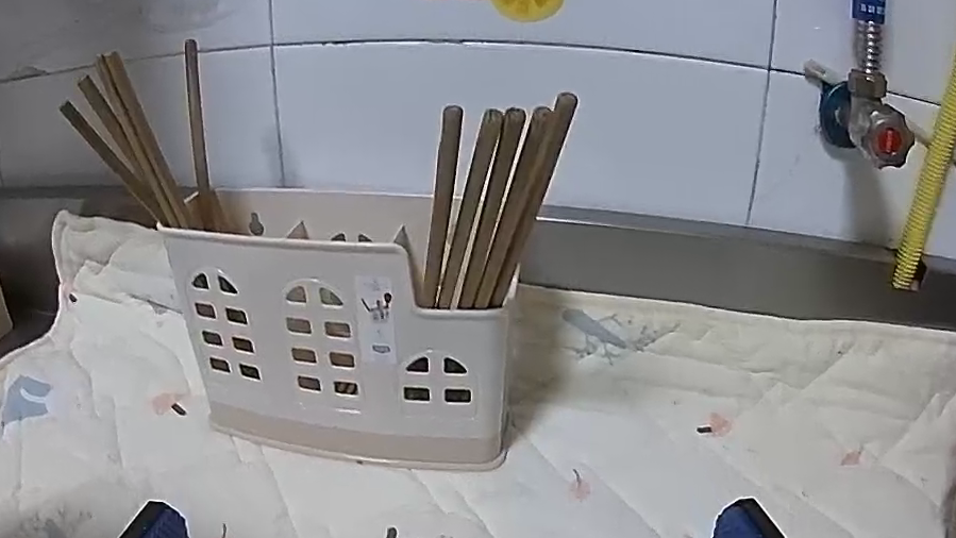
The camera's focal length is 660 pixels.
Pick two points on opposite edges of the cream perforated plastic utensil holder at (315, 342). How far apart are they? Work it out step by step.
Real span ≈ 15.3 cm
Opposite edges: (328, 453), (341, 193)
Span in pixels = √((341 - 328)² + (453 - 193)²) = 260 px
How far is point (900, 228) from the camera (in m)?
0.372
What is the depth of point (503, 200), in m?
0.250
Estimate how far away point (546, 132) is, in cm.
21.9
